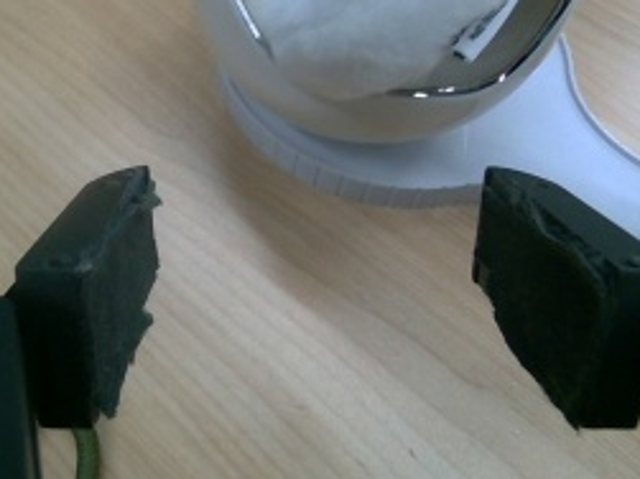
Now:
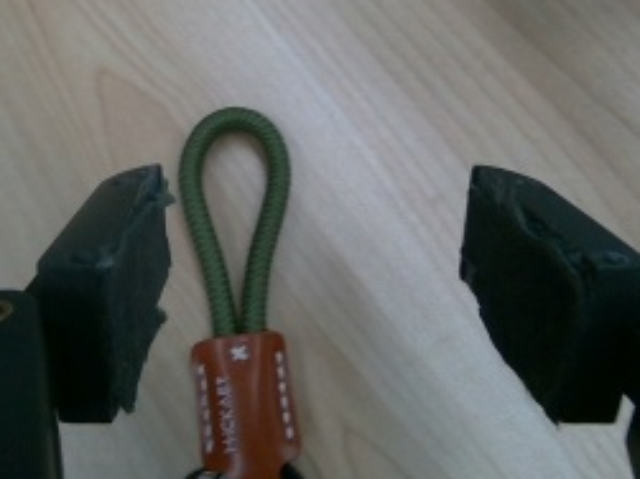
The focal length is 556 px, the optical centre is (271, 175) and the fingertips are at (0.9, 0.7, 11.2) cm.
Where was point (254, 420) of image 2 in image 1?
out of view
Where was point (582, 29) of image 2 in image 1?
[339, 246]
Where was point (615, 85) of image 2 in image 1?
[374, 289]
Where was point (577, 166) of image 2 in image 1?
[354, 371]
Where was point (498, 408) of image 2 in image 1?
out of view
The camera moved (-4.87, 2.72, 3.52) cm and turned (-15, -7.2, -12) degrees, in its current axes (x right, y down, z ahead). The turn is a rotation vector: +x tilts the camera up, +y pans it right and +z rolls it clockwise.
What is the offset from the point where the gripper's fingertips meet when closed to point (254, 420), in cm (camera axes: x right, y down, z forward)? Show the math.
In image 1: out of view, so can't triangulate
Depth by eye ≈ 14.1 cm
Right of the camera = (x − centre x) × depth / focal length = (254 − 271) × 14.1 / 556 = -0.4 cm
Down from the camera = (y − centre y) × depth / focal length = (420 − 175) × 14.1 / 556 = 6.2 cm
Offset = (right, down, depth) − fingertips = (-0.4, 6.2, 14.1) − (0.9, 0.7, 11.2) = (-1.3, 5.5, 2.9) cm
Between the fingers? no
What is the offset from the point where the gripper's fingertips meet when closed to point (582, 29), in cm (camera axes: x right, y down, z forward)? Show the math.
In image 1: (339, 246)
Lens distortion: small
Without the rotation = (339, 246) rotated by (15, 7.2, 12) degrees = (410, 121)
Parallax in x = 410 − 582 = -172 px
Pixels from centre = 410 − 271 = 139 px
Depth = (focal length × move right − pixels from centre × move ahead) / parallax = (556 × (-4.87) − 139 × 3.52) / (-172) = (-2707.72 − 489.28) / (-172) = -3197 / (-172) = 18.6 cm
Right of the camera = (x − centre x) × depth / focal length = (582 − 271) × 18.6 / 556 = 10.4 cm
Down from the camera = (y − centre y) × depth / focal length = (29 − 175) × 18.6 / 556 = -4.9 cm
Offset = (right, down, depth) − fingertips = (10.4, -4.9, 18.6) − (0.9, 0.7, 11.2) = (9.5, -5.6, 7.4) cm
Between the fingers? no
